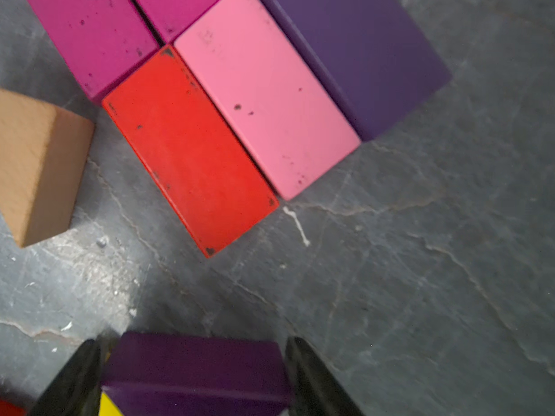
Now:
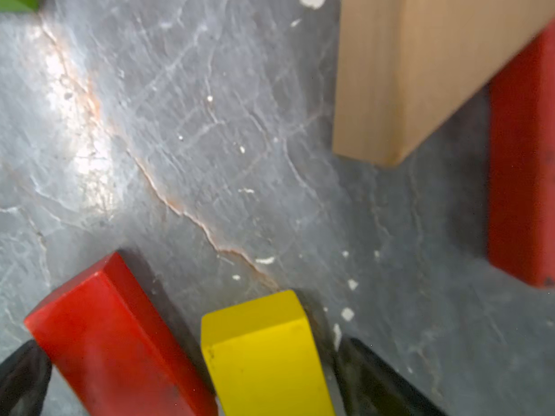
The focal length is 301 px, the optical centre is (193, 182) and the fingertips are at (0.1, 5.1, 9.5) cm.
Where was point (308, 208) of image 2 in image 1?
[74, 274]
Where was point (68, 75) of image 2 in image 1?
out of view
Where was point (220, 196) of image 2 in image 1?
[15, 298]
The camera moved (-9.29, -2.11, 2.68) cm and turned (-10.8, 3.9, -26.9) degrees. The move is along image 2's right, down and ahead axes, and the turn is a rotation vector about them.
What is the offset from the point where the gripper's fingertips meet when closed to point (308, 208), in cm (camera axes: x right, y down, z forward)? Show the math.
Match in image 1: (74, 274)
Lens distortion: small
Without the rotation = (74, 274) rotated by (10.8, -3.9, 26.9) degrees = (37, 150)
Disparity in x = 37 - 308 = -271 px
Pixels from centre = 37 - 193 = -156 px
Depth = (focal length × move right - pixels from centre × move ahead) / disparity = (301 × (-9.29) - (-156) × 2.68) / (-271) = (-2796.29 - (-418.08)) / (-271) = -2378.21 / (-271) = 8.8 cm
Right of the camera = (x - centre x) × depth / focal length = (308 - 193) × 8.8 / 301 = 3.4 cm
Down from the camera = (y - centre y) × depth / focal length = (208 - 182) × 8.8 / 301 = 0.8 cm
Offset = (right, down, depth) - fingertips = (3.4, 0.8, 8.8) - (0.1, 5.1, 9.5) = (3.3, -4.3, -0.7) cm
Would the fingertips close on that exact spot? no
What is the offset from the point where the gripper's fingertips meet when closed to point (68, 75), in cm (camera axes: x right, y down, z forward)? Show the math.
Match in image 1: out of view, so can't triangulate
Estimated depth ≈ 8.7 cm
Right of the camera ≈ -3.6 cm
Down from the camera ≈ -2.9 cm
Offset = (right, down, depth) - fingertips = (-3.6, -2.9, 8.7) - (0.1, 5.1, 9.5) = (-3.7, -8.0, -0.8) cm
Would the fingertips close on that exact spot? no
